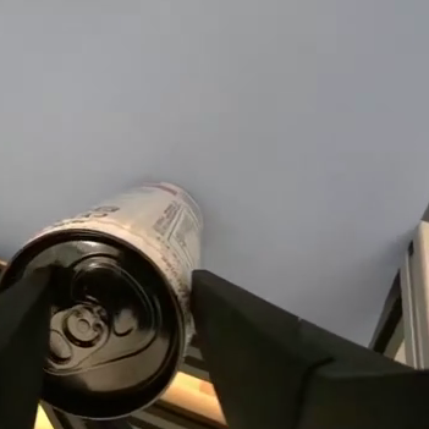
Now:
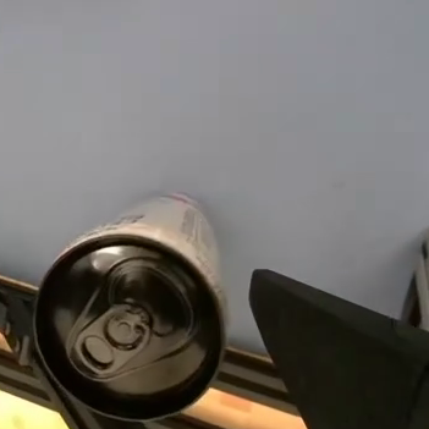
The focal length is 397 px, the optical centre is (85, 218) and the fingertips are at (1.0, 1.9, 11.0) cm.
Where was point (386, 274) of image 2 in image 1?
[370, 270]
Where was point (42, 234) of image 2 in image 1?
[28, 215]
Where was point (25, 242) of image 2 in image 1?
[10, 222]
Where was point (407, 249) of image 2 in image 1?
[394, 247]
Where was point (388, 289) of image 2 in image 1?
[372, 284]
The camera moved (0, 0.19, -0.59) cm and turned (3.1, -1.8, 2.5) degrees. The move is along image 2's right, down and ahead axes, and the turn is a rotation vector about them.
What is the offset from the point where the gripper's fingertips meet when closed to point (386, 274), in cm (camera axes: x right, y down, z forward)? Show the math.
In image 1: (370, 270)
Lens distortion: small
Corrected for the turn = (370, 270) rotated by (-3.1, 1.8, -2.5) degrees = (394, 280)
Disparity in x = 394 - 386 = 8 px, too small to triangulate
Depth by eye ≈ 19.5 cm
Right of the camera ≈ 15.0 cm
Down from the camera ≈ 2.8 cm
From the fingertips = (right, down, depth) - fingertips = (15.0, 2.8, 19.5) - (1.0, 1.9, 11.0) = (14.0, 0.9, 8.5) cm
Would closing now pinch that exact spot? no
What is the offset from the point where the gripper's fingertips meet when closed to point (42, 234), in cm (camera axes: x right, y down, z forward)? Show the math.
In image 1: (28, 215)
Lens distortion: small
Corrected for the turn = (28, 215) rotated by (-3.1, 1.8, -2.5) degrees = (41, 239)
Disparity in y = 239 - 234 = 5 px, too small to triangulate
Depth by eye ≈ 25.2 cm
Right of the camera = (x - centre x) * depth / focal length = (42 - 85) * 25.2 / 397 = -2.7 cm
Down from the camera = (y - centre y) * depth / focal length = (234 - 218) * 25.2 / 397 = 1.0 cm
From the fingertips = (right, down, depth) - fingertips = (-2.7, 1.0, 25.2) - (1.0, 1.9, 11.0) = (-3.7, -0.9, 14.2) cm
Would closing now pinch that exact spot? no
